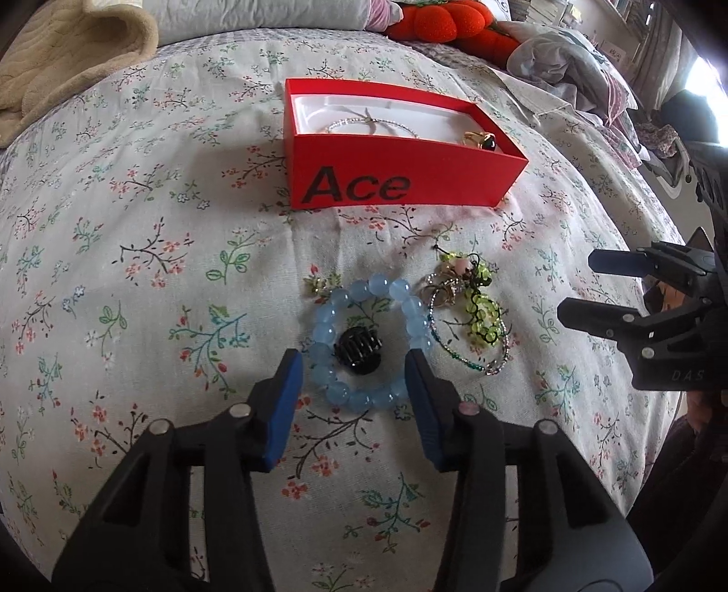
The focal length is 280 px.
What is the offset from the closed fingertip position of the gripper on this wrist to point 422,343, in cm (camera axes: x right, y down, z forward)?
(3.6, -0.6, 0.7)

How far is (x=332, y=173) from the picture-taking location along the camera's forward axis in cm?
15.5

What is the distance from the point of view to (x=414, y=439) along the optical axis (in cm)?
12.1

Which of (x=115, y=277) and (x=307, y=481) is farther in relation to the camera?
(x=115, y=277)

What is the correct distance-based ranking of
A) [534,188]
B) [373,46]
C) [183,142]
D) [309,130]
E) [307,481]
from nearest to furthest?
1. [307,481]
2. [309,130]
3. [183,142]
4. [534,188]
5. [373,46]

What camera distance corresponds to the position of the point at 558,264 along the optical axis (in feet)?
0.641

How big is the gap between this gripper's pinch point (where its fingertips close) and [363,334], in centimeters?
1.4

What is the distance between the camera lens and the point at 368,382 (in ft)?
0.444

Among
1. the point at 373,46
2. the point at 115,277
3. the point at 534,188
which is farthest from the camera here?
the point at 373,46

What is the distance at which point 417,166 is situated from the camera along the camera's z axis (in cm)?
16.4

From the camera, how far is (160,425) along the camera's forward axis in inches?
2.52

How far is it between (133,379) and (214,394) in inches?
1.96

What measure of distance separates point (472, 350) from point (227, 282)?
0.468ft

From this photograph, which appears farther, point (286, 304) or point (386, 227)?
point (386, 227)

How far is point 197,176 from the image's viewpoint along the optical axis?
0.179 meters

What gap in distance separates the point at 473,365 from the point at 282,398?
103mm

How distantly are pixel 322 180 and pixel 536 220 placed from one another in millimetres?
205

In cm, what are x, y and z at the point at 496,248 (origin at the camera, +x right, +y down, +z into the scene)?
(10.9, -2.9, 19.1)

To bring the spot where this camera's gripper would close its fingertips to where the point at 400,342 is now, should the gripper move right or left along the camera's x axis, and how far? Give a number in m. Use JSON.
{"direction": "right", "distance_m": 0.026}

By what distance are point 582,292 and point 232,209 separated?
11.58 inches

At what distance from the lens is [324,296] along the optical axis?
0.155 meters

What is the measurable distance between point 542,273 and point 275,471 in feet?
0.736

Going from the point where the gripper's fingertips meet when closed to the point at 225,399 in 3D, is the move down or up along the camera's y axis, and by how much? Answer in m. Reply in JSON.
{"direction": "down", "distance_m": 0.019}

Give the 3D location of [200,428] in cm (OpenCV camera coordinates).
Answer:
(-4.8, 4.4, 7.1)

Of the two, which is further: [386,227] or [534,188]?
[534,188]

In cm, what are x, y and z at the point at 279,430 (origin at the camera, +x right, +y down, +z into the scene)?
(-2.2, 4.4, 7.7)

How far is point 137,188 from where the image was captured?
0.169 m
